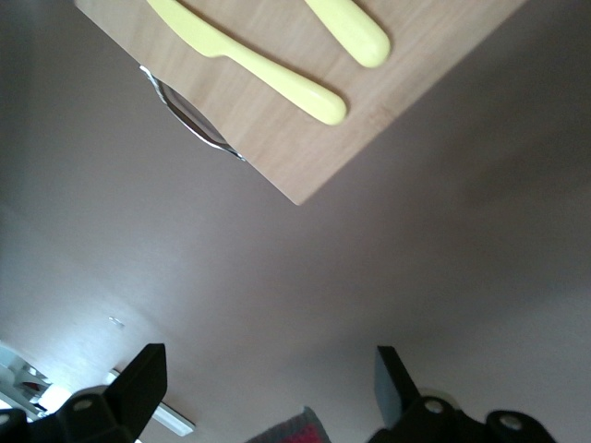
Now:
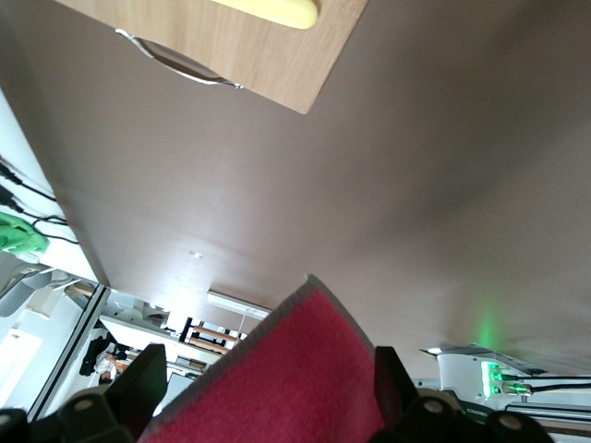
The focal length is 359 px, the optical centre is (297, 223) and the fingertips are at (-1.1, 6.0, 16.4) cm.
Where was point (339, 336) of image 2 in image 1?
out of view
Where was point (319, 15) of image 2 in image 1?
[346, 116]
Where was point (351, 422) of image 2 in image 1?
out of view
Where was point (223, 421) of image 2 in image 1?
out of view
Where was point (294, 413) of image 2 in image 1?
out of view
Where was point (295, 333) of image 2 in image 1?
out of view
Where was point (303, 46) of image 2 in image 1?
[319, 140]
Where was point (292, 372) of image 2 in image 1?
out of view
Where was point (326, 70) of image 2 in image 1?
[333, 170]
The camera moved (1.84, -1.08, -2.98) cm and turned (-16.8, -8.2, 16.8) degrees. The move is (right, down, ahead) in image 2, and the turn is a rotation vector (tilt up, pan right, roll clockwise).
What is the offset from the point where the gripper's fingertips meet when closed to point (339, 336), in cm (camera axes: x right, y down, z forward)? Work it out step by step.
Same point in image 1: out of view, so can't triangulate
Depth by eye: about 21.8 cm
Right of the camera = (x - centre x) * depth / focal length = (339 - 297) * 21.8 / 359 = 2.6 cm
Down from the camera = (y - centre y) * depth / focal length = (336 - 223) * 21.8 / 359 = 6.9 cm
From the fingertips = (right, down, depth) - fingertips = (2.6, 6.9, 21.8) - (-1.1, 6.0, 16.4) = (3.7, 0.9, 5.4) cm
Between the fingers? no
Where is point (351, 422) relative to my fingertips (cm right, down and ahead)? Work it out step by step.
Same point in image 1: out of view, so can't triangulate
Depth by eye: about 18.5 cm
Right of the camera = (x - centre x) * depth / focal length = (351 - 297) * 18.5 / 359 = 2.8 cm
Down from the camera = (y - centre y) * depth / focal length = (422 - 223) * 18.5 / 359 = 10.3 cm
From the fingertips = (right, down, depth) - fingertips = (2.8, 10.3, 18.5) - (-1.1, 6.0, 16.4) = (3.9, 4.3, 2.1) cm
Between the fingers? no
